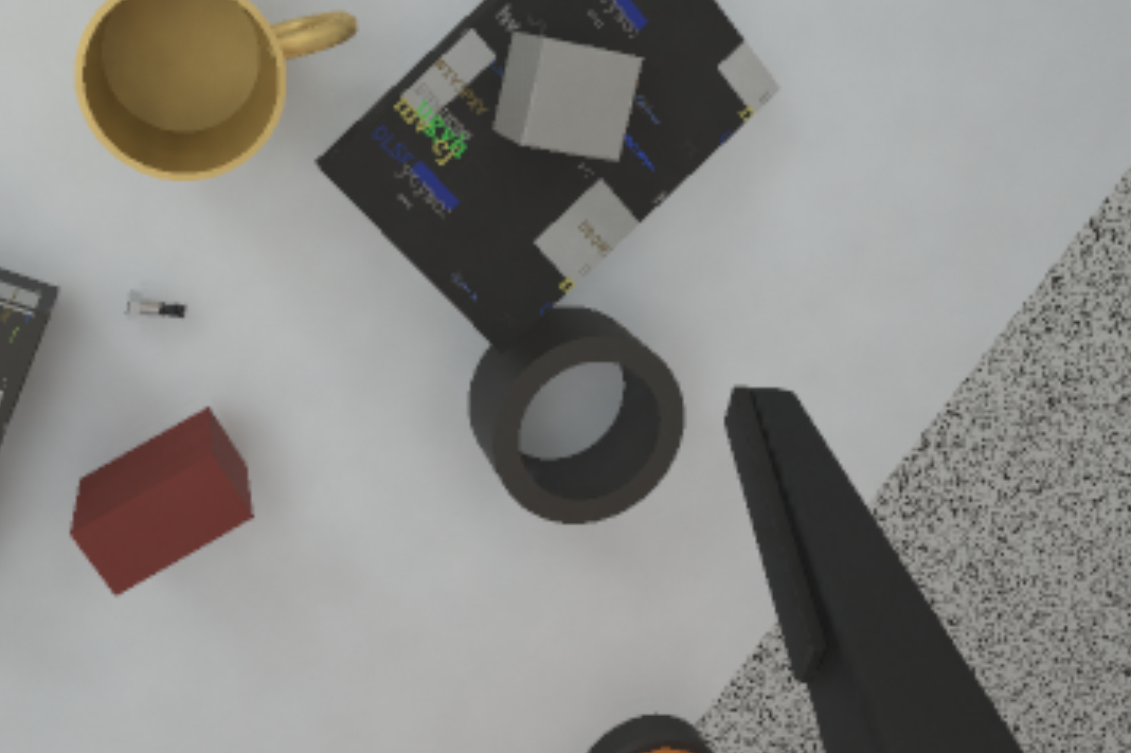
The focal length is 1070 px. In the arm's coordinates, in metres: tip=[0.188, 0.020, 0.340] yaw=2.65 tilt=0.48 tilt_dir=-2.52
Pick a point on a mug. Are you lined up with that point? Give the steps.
Mug: pixel (189, 74)
Where the gripper would land: (227, 79)
Gap right in the picture: about -0.017 m
Gap up in the picture: about 0.002 m
Picture right, in the arm's axes = (cos(yaw), sin(yaw)) = (cos(2.65), sin(2.65)) = (-0.882, 0.472)
Picture up, in the arm's axes = (-sin(yaw), cos(yaw)) = (-0.472, -0.882)
Move = gap right * picture right + gap up * picture up = -0.017 * (-0.882, 0.472) + 0.002 * (-0.472, -0.882) = (0.014, -0.010) m
Goal = tip + move = (0.188, 0.020) + (0.014, -0.010) = (0.202, 0.010) m
Length of the move = sqrt(0.014^2 + (-0.010)^2) = 0.017 m
Lined up (within 0.02 m)? 0.017 < 0.02, so yes
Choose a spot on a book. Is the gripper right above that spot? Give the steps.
Book: pixel (541, 204)
Where the gripper would land: (227, 79)
Gap right in the picture: about 0.150 m
Gap up in the picture: about -0.064 m
Picture right, in the arm's axes = (cos(yaw), sin(yaw)) = (cos(2.65), sin(2.65)) = (-0.882, 0.472)
Picture up, in the arm's axes = (-sin(yaw), cos(yaw)) = (-0.472, -0.882)
Move = gap right * picture right + gap up * picture up = 0.150 * (-0.882, 0.472) + (-0.064) * (-0.472, -0.882) = (-0.102, 0.127) m
Goal = tip + move = (0.188, 0.020) + (-0.102, 0.127) = (0.086, 0.147) m
Length of the move = sqrt((-0.102)^2 + 0.127^2) = 0.163 m
Lined up (within 0.02 m)? 0.163 >= 0.02, so no
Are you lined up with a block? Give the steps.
Block: pixel (567, 96)
Where the gripper would land: (227, 79)
Gap right in the picture: about 0.144 m
Gap up in the picture: about -0.004 m
Picture right, in the arm's axes = (cos(yaw), sin(yaw)) = (cos(2.65), sin(2.65)) = (-0.882, 0.472)
Picture up, in the arm's axes = (-sin(yaw), cos(yaw)) = (-0.472, -0.882)
Move = gap right * picture right + gap up * picture up = 0.144 * (-0.882, 0.472) + (-0.004) * (-0.472, -0.882) = (-0.125, 0.071) m
Goal = tip + move = (0.188, 0.020) + (-0.125, 0.071) = (0.063, 0.091) m
Length of the move = sqrt((-0.125)^2 + 0.071^2) = 0.144 m
Lined up (within 0.02 m)? 0.144 >= 0.02, so no
